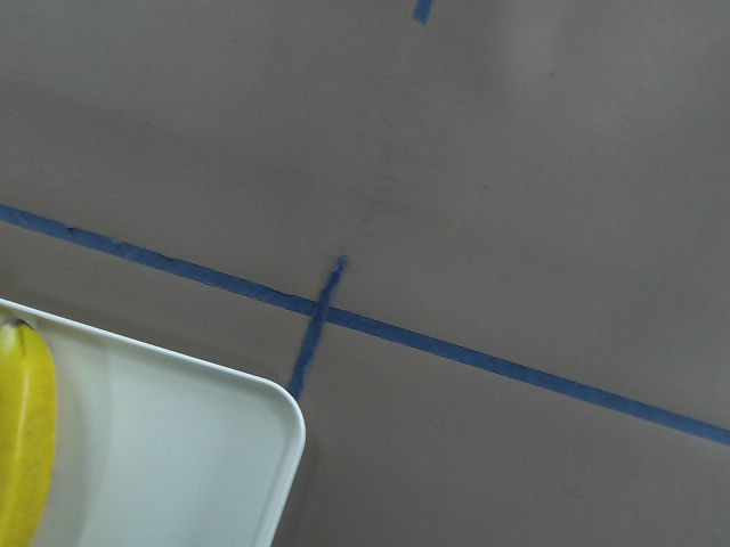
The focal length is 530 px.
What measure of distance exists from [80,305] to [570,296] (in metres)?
0.306

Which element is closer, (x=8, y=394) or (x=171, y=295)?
(x=8, y=394)

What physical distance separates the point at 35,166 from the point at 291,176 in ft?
0.522

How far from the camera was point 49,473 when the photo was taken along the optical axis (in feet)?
0.939

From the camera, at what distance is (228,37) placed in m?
0.346

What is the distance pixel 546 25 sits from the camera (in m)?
0.359

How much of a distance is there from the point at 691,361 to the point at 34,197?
42.8cm

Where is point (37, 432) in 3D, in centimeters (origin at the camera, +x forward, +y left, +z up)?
(28.0, 17.4, -8.3)

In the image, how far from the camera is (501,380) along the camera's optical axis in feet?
1.091

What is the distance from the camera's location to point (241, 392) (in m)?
0.320

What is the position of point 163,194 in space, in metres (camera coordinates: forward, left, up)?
(0.333, 0.127, 0.052)

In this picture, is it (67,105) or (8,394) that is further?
(67,105)

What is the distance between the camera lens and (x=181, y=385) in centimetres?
31.9

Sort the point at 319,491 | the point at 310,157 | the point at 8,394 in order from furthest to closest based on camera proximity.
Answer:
the point at 310,157, the point at 319,491, the point at 8,394

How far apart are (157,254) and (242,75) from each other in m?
0.127

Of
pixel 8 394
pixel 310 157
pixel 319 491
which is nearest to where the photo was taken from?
pixel 8 394

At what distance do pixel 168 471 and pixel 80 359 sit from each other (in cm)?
8.5

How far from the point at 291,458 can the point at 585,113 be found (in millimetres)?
292

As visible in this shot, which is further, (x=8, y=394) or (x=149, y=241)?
(x=149, y=241)

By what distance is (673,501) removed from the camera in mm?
331

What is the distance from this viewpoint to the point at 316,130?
34.3 cm

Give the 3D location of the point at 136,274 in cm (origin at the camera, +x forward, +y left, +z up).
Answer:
(32.7, 14.1, 0.2)

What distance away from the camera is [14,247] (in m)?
0.325
